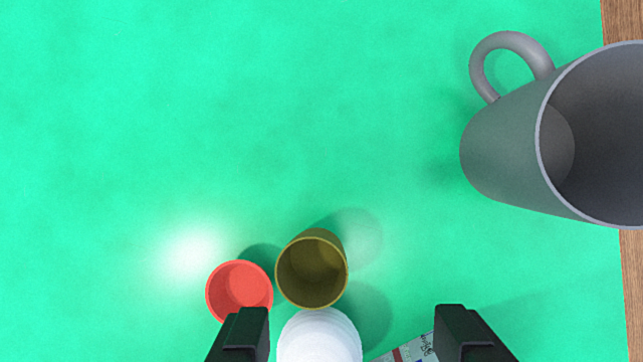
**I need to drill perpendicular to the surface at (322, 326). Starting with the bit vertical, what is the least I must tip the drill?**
62 degrees.

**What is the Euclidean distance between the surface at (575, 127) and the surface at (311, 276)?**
25 cm.

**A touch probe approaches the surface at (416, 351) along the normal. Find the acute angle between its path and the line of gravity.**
90 degrees.

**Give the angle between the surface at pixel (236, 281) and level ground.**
0 degrees.

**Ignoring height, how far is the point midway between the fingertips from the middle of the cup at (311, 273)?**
3 cm.

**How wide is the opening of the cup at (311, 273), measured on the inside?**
5 cm.

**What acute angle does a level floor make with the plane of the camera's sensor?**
4 degrees.

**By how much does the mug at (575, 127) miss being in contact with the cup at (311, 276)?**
12 cm.

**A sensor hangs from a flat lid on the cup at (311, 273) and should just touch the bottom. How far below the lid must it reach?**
4 cm.

